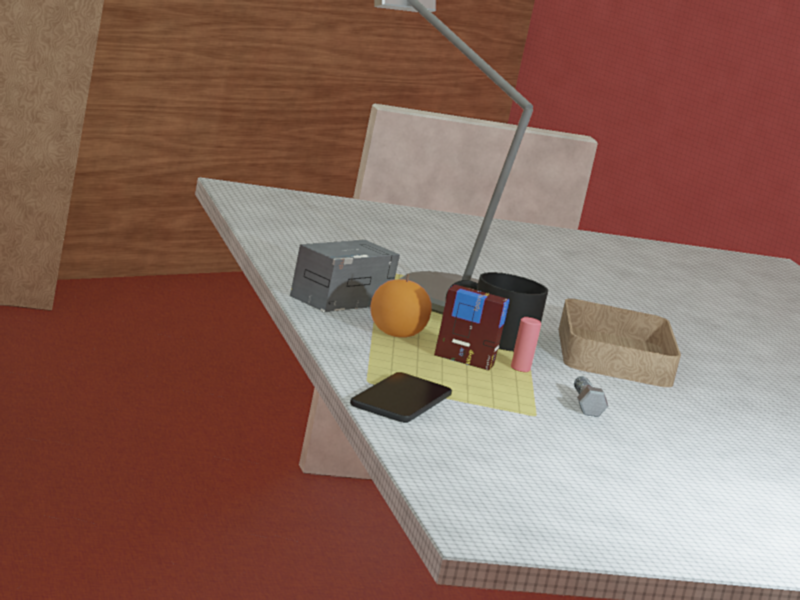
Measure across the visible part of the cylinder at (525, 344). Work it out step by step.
True span ~ 6.8 cm
Edge pixels: (519, 371), (531, 318)
Span in the image = sqrt((531 - 519)**2 + (371 - 318)**2) = 54 px
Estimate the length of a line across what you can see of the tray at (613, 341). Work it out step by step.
True span ~ 17.0 cm
Edge pixels: (558, 330), (680, 355)
Span in the image = sqrt((680 - 558)**2 + (355 - 330)**2) = 125 px
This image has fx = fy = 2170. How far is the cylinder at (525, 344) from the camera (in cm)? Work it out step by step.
Distance = focal length * true span / span in the image = 2170 * 6.8 / 54 = 273.3 cm
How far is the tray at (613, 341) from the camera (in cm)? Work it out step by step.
Distance = focal length * true span / span in the image = 2170 * 17.0 / 125 = 295.1 cm
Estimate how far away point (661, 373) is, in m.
2.74
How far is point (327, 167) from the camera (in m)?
5.80
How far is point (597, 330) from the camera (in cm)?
292.1
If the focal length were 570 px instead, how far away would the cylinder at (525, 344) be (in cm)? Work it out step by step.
Distance = focal length * true span / span in the image = 570 * 6.8 / 54 = 71.8 cm
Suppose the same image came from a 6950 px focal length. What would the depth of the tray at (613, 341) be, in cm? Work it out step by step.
Distance = focal length * true span / span in the image = 6950 * 17.0 / 125 = 945.2 cm
